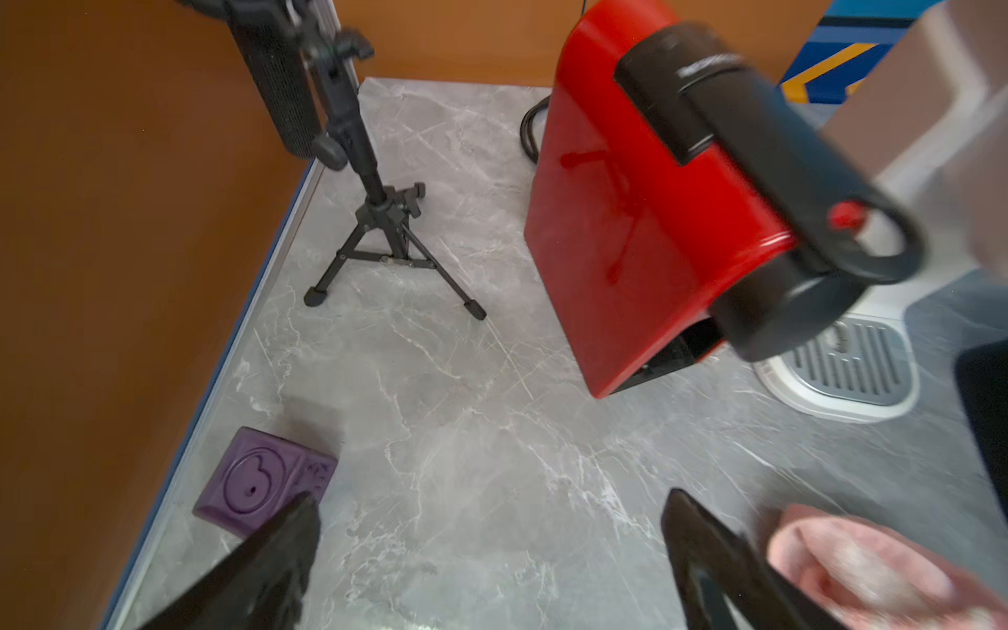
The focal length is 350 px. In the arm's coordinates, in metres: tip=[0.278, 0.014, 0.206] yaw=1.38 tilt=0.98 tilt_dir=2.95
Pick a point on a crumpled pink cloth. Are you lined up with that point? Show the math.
Crumpled pink cloth: at (862, 568)
Going straight down, the gripper lands at: (495, 516)
Error right in the image ~ 0.257 m
Error up in the image ~ -0.031 m
Image right, in the arm's axes = (cos(yaw), sin(yaw)) = (cos(1.38), sin(1.38)) = (0.190, 0.982)
Image up, in the arm's axes = (-sin(yaw), cos(yaw)) = (-0.982, 0.190)
Move = error right * image right + error up * image up = 0.257 * (0.190, 0.982) + (-0.031) * (-0.982, 0.190) = (0.079, 0.246) m
Target = tip + move = (0.278, 0.014) + (0.079, 0.246) = (0.357, 0.260) m
Length of the move = sqrt(0.079**2 + 0.246**2) = 0.258 m
Lined up (within 0.02 m)? 0.258 >= 0.02, so no
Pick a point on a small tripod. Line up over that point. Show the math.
Small tripod: at (376, 219)
Going straight down, the gripper lands at: (495, 516)
Error right in the image ~ -0.095 m
Error up in the image ~ 0.200 m
Image right, in the arm's axes = (cos(yaw), sin(yaw)) = (cos(1.38), sin(1.38)) = (0.190, 0.982)
Image up, in the arm's axes = (-sin(yaw), cos(yaw)) = (-0.982, 0.190)
Move = error right * image right + error up * image up = -0.095 * (0.190, 0.982) + 0.200 * (-0.982, 0.190) = (-0.214, -0.055) m
Target = tip + move = (0.278, 0.014) + (-0.214, -0.055) = (0.064, -0.041) m
Length of the move = sqrt((-0.214)**2 + (-0.055)**2) = 0.221 m
Lined up before the move (within 0.02 m)? 0.221 >= 0.02, so no
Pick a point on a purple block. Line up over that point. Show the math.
Purple block: at (266, 479)
Going straight down, the gripper lands at: (495, 516)
Error right in the image ~ -0.148 m
Error up in the image ~ 0.020 m
Image right, in the arm's axes = (cos(yaw), sin(yaw)) = (cos(1.38), sin(1.38)) = (0.190, 0.982)
Image up, in the arm's axes = (-sin(yaw), cos(yaw)) = (-0.982, 0.190)
Move = error right * image right + error up * image up = -0.148 * (0.190, 0.982) + 0.020 * (-0.982, 0.190) = (-0.048, -0.142) m
Target = tip + move = (0.278, 0.014) + (-0.048, -0.142) = (0.230, -0.128) m
Length of the move = sqrt((-0.048)**2 + (-0.142)**2) = 0.150 m
Lined up before the move (within 0.02 m)? 0.150 >= 0.02, so no
